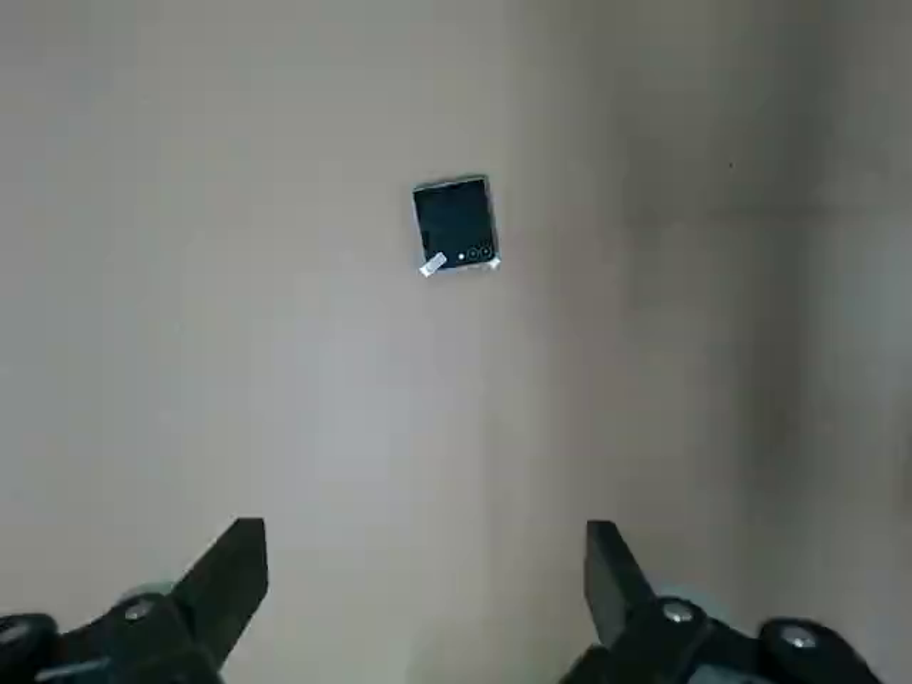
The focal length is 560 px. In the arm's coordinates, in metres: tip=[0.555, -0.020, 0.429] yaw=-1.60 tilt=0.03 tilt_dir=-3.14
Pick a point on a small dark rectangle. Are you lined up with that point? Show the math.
Small dark rectangle: at (451, 207)
Going straight down, the gripper lands at: (457, 333)
Offset right in the picture ~ -0.006 m
Offset up in the picture ~ 0.129 m
Picture right, in the arm's axes = (cos(yaw), sin(yaw)) = (cos(-1.60), sin(-1.60)) = (-0.029, -1.000)
Picture up, in the arm's axes = (-sin(yaw), cos(yaw)) = (1.000, -0.029)
Move = offset right * picture right + offset up * picture up = -0.006 * (-0.029, -1.000) + 0.129 * (1.000, -0.029) = (0.129, 0.002) m
New position = tip + move = (0.555, -0.020) + (0.129, 0.002) = (0.684, -0.018) m
Length of the move = sqrt(0.129**2 + 0.002**2) = 0.129 m
Lined up (within 0.02 m)? 0.129 >= 0.02, so no
